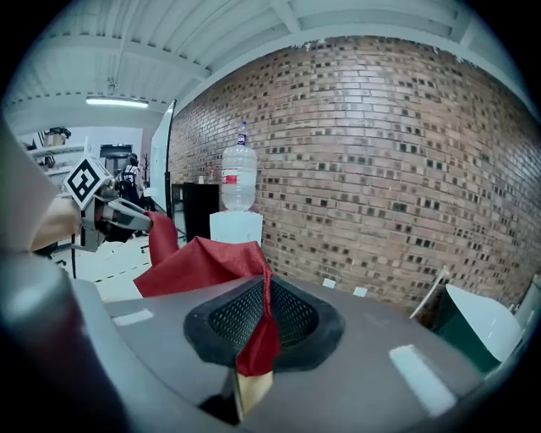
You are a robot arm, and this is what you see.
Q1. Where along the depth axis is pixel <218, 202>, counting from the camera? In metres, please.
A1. About 1.388m.

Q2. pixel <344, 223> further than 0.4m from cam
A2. yes

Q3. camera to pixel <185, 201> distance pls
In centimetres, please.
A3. Roughly 105.4cm from the viewpoint.

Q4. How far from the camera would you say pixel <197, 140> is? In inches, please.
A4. The depth is 59.1in.

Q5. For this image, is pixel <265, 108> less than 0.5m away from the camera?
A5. no

